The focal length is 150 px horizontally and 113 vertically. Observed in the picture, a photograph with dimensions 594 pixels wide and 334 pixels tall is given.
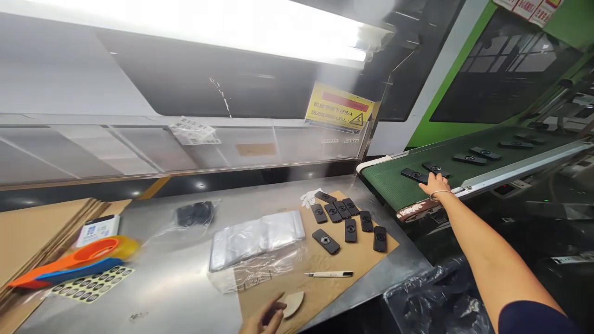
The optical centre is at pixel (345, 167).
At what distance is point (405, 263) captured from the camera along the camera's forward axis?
0.56 metres

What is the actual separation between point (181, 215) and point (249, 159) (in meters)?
0.42

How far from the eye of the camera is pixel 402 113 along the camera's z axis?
802 millimetres

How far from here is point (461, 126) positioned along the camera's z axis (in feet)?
3.10

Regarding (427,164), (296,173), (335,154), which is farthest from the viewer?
(296,173)

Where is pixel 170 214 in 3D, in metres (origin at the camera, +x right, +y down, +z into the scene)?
(-0.745, 0.269, 0.629)

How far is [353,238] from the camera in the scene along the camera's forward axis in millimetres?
608

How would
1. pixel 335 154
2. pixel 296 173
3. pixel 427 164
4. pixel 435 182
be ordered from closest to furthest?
pixel 435 182, pixel 427 164, pixel 335 154, pixel 296 173

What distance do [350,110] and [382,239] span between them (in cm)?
74.3

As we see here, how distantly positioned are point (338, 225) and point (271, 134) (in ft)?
1.98

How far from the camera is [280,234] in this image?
0.58m

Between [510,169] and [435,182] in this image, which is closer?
[435,182]

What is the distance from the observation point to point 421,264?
1.875ft

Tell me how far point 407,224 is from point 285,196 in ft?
2.57

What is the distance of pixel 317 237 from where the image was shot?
1.940ft

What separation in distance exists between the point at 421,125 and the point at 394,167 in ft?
1.53

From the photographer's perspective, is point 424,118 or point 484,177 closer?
point 484,177

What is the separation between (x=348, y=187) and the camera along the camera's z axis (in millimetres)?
893

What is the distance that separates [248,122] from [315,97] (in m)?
0.28

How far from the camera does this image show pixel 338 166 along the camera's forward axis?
1.58 m

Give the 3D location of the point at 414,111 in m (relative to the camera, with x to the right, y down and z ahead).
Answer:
(0.381, -0.399, 0.804)

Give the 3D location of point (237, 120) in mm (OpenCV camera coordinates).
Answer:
(-391, -224, 536)

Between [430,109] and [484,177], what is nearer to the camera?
[484,177]
